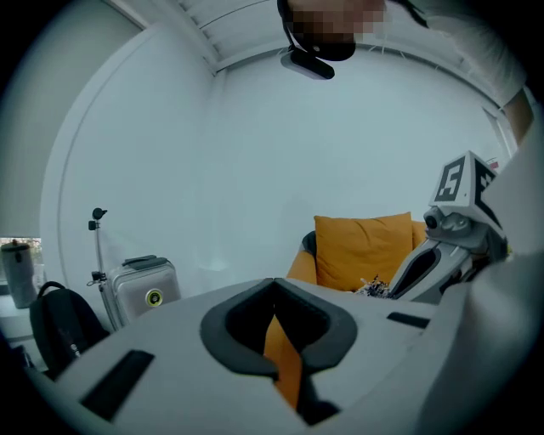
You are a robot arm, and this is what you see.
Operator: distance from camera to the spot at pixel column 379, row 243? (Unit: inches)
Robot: Approximately 18.5 in.
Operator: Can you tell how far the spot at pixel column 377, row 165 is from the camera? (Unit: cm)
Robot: Somewhere near 65.1 cm.
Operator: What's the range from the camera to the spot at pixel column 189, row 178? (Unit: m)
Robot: Maybe 0.880 m.
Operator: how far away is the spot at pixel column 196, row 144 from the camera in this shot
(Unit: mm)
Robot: That's 931 mm.
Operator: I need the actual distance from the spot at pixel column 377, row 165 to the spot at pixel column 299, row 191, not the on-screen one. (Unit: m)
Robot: About 0.549 m apart.
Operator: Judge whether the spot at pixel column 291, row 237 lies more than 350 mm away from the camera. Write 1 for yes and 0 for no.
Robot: 1
